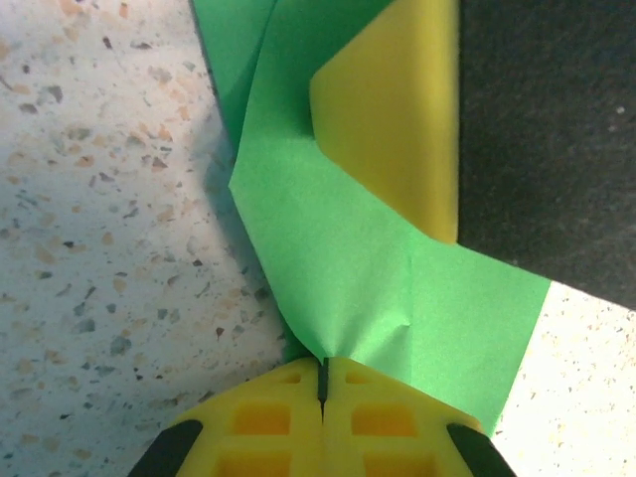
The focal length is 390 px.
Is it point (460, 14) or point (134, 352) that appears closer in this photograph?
point (460, 14)

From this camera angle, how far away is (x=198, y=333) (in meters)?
0.080

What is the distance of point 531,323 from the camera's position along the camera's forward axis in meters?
0.135

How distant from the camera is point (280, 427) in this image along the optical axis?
0.071 meters

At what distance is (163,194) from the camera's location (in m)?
0.073

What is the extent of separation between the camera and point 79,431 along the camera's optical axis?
71 millimetres

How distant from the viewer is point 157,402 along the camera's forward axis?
77mm

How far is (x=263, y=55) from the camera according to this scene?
0.077 metres

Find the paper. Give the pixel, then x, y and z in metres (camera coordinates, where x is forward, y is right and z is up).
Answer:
[338,248], at (0.092, 0.005, -0.003)

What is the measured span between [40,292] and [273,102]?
0.181 feet

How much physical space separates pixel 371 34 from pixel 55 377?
0.255 ft

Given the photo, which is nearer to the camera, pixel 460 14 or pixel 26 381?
pixel 460 14

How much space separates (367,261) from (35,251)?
68 mm

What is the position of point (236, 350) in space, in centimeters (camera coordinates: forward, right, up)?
(8.4, -1.8, -2.4)

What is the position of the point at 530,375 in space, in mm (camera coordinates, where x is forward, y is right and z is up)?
(143, 79, -51)

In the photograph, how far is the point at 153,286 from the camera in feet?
0.244

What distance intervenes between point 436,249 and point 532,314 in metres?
0.054

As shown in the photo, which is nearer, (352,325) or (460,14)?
(460,14)
